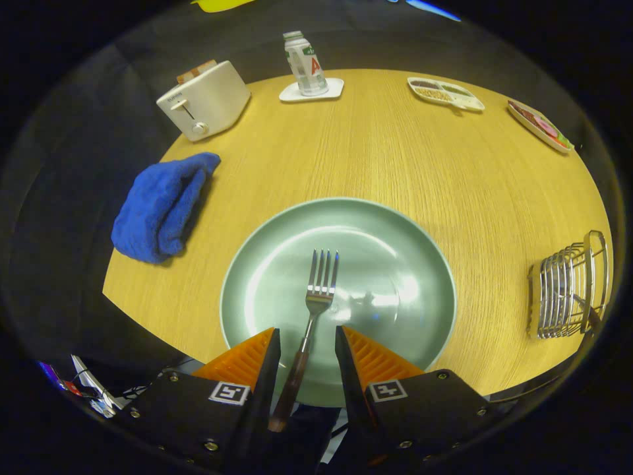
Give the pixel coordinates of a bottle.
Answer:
(306, 63)

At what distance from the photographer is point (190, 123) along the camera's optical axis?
0.352m

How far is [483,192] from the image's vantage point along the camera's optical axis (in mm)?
222

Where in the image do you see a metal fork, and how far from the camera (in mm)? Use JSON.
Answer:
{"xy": [320, 276], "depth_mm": 215}

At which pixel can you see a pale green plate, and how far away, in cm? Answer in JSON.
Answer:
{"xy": [409, 258], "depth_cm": 19.4}

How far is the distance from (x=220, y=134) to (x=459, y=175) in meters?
0.503

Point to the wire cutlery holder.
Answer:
(567, 286)

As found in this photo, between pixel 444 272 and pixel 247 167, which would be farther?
pixel 247 167

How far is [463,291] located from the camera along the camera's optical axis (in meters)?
0.177

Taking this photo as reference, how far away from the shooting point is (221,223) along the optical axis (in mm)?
292

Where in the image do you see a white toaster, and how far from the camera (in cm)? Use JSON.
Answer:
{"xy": [204, 98], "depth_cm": 31.1}

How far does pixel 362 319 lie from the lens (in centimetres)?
18.6

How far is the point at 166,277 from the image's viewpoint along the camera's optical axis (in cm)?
27.5

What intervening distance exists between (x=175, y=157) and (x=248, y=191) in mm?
339

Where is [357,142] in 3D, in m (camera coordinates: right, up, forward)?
(0.065, 0.173, 0.311)

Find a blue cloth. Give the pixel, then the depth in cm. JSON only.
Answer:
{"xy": [162, 204], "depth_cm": 24.3}

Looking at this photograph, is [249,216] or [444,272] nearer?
[444,272]

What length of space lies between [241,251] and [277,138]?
0.271 metres

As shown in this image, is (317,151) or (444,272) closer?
(444,272)

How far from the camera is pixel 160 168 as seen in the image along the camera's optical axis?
274 millimetres

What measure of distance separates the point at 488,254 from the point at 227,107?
568mm

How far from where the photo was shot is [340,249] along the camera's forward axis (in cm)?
22.1

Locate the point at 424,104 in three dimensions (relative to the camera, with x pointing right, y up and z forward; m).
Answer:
(0.241, 0.341, 0.346)
